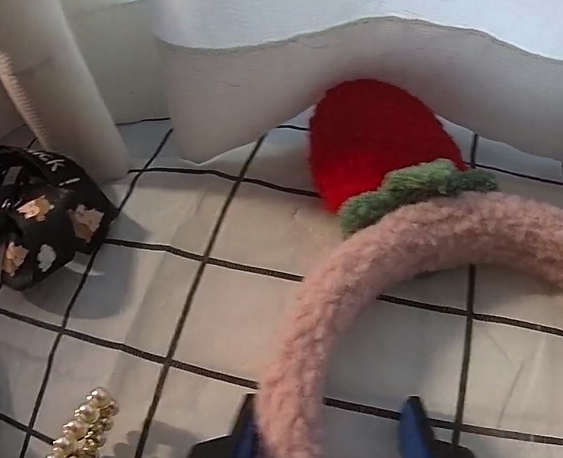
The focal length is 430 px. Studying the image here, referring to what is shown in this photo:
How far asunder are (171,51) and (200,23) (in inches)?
0.73

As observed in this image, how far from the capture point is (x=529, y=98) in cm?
12.9

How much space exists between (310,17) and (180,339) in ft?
0.332

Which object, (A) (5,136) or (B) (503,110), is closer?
(B) (503,110)

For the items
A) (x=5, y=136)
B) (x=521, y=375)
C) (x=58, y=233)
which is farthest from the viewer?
(x=5, y=136)

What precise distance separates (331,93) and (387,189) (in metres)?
0.054

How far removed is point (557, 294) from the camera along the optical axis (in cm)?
12.5

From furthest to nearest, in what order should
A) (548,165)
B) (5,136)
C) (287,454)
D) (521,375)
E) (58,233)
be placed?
(5,136) > (548,165) > (58,233) > (521,375) > (287,454)

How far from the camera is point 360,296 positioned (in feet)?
0.361

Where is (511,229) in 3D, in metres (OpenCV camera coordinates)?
(0.066, -0.002, 0.112)

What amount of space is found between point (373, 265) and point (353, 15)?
2.65 inches

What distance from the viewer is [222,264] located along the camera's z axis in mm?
144

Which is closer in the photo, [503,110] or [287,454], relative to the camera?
[287,454]

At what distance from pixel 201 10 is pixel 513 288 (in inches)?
5.02

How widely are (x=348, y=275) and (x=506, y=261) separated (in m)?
0.056

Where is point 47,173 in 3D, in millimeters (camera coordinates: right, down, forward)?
(-91, -25, 149)

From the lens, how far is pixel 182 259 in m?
0.147

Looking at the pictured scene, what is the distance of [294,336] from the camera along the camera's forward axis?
102 millimetres

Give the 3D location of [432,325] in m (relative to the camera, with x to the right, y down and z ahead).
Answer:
(0.047, 0.029, 0.124)

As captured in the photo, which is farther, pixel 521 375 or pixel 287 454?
pixel 521 375

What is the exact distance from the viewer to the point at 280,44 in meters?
0.111

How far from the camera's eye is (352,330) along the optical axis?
0.126m

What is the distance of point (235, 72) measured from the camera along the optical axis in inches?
4.85
